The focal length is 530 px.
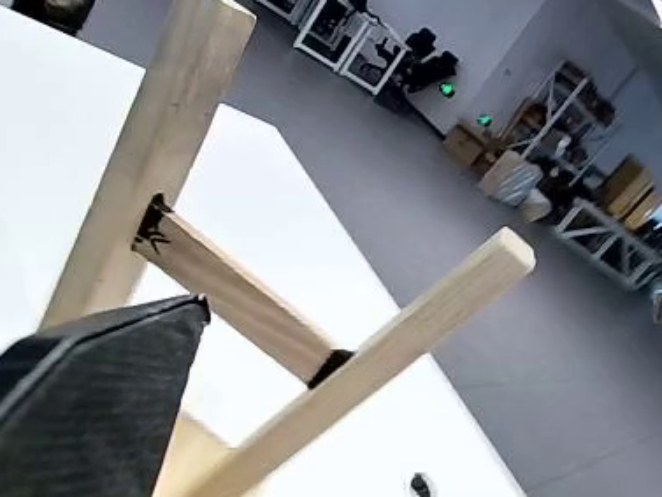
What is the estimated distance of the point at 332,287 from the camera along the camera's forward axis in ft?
2.09

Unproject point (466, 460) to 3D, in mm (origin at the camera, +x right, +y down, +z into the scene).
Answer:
(131, 208, 497)

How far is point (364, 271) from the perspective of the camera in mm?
721

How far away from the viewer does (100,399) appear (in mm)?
73

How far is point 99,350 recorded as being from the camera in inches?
2.86

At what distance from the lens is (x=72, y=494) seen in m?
0.07

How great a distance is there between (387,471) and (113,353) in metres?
0.40

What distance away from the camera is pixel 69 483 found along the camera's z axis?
0.220 ft

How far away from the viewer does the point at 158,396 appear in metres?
0.09

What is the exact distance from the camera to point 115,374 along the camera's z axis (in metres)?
0.08

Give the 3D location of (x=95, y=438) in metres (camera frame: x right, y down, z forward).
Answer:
(-0.029, 0.024, 0.072)

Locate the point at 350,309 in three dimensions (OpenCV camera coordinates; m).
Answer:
(0.023, 0.071, 0.616)

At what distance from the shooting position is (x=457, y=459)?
0.49 meters
